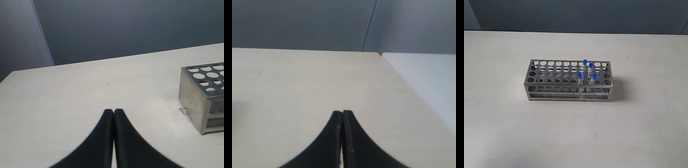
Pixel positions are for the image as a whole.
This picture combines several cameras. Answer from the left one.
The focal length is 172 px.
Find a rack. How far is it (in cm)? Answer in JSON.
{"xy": [196, 101], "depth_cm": 33.8}
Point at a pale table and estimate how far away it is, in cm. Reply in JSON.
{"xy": [63, 101], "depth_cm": 49.1}
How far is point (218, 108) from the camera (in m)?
0.310
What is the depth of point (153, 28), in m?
0.988
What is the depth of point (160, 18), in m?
0.958
